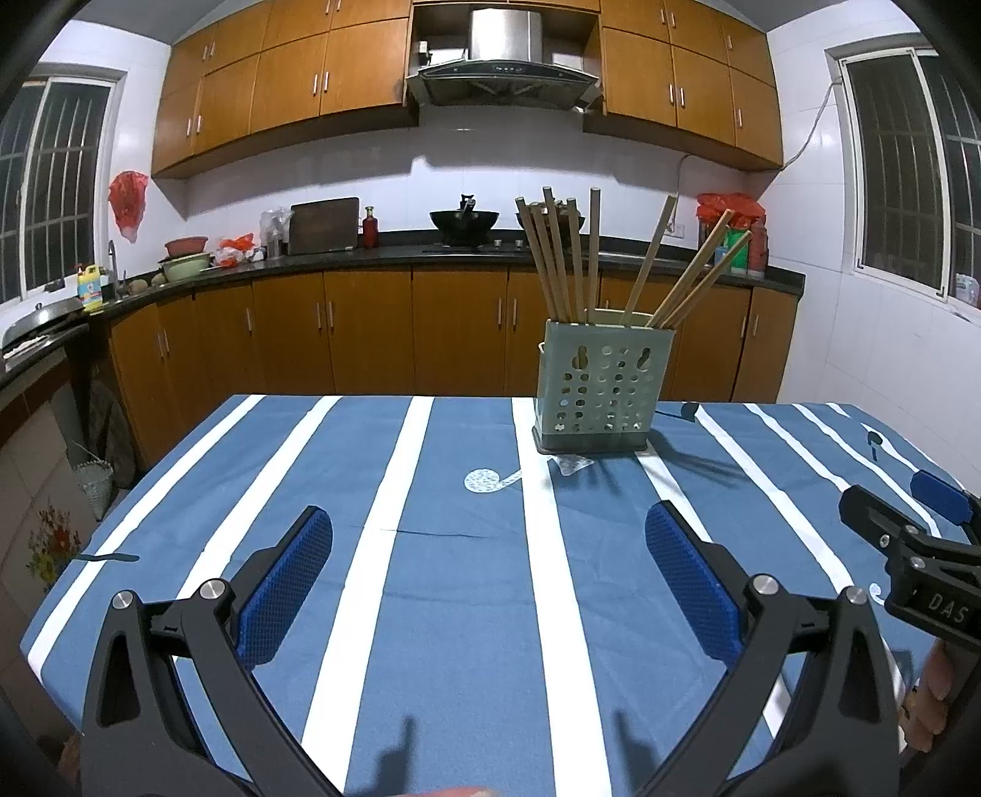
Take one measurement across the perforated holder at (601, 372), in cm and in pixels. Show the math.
Actual span ≈ 15.6 cm
Opposite edges: (599, 452), (609, 310)
Span in the image = sqrt((609 - 599)^2 + (452 - 310)^2) = 142 px
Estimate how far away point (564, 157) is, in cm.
170.1
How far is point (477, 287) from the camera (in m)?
1.443
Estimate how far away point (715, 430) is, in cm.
44.7
